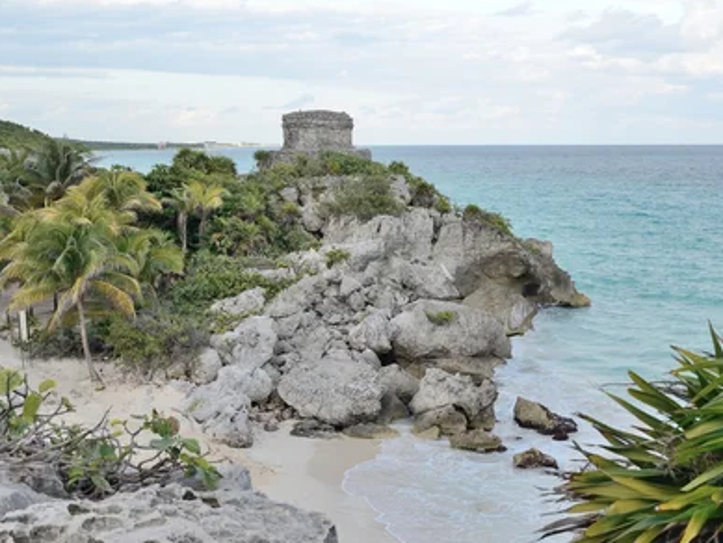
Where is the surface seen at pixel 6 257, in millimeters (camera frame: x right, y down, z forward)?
(-8828, -346, 22167)

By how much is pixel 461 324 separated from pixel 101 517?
20.7 m

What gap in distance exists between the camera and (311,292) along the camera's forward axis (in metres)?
26.3

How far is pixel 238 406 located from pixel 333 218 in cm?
1657

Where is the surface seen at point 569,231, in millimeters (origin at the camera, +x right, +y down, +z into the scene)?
(16178, -3106, 69826)

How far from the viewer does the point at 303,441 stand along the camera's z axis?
64.3 ft

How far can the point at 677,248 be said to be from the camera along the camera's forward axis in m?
58.9

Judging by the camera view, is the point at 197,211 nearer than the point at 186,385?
No

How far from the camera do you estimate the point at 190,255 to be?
101 ft

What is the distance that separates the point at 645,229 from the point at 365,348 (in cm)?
5033

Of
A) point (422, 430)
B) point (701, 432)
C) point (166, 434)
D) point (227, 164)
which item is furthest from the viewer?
point (227, 164)

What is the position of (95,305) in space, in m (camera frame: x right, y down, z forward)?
(-6.49, 0.84, 21.80)

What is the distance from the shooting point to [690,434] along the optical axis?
15.1ft

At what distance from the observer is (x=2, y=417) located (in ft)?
19.1

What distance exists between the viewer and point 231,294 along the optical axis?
26.7 metres

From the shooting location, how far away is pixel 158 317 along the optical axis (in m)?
23.4

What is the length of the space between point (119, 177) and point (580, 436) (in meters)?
17.1

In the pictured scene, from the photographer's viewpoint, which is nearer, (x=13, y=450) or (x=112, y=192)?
(x=13, y=450)

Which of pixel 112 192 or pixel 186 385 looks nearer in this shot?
pixel 186 385

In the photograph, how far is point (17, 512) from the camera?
187 inches

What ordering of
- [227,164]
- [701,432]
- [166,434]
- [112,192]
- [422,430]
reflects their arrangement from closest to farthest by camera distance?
[701,432] < [166,434] < [422,430] < [112,192] < [227,164]

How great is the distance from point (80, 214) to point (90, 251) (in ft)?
12.0

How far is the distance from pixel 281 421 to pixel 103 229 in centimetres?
628
